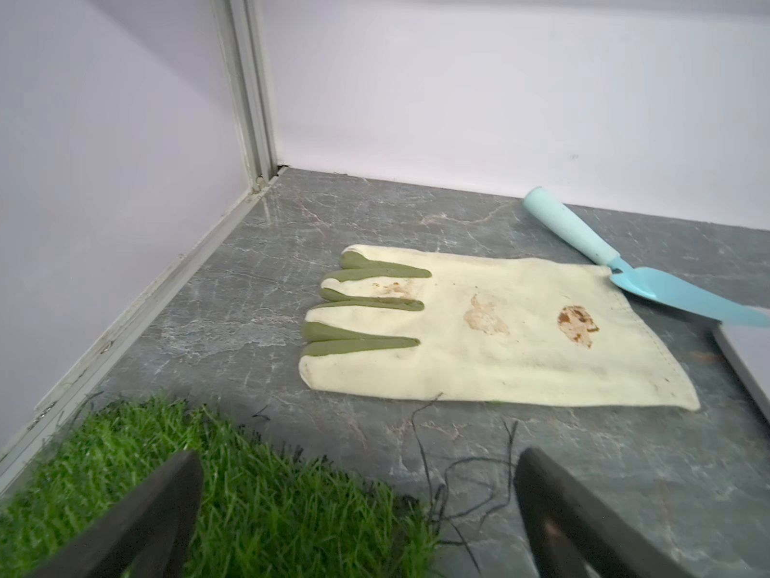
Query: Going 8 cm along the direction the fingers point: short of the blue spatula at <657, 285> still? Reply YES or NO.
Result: YES
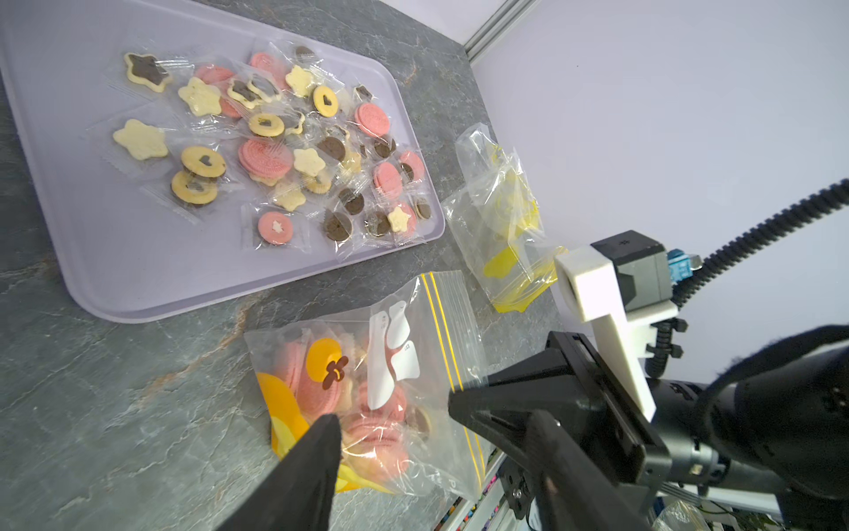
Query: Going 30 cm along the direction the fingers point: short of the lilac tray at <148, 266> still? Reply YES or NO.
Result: NO
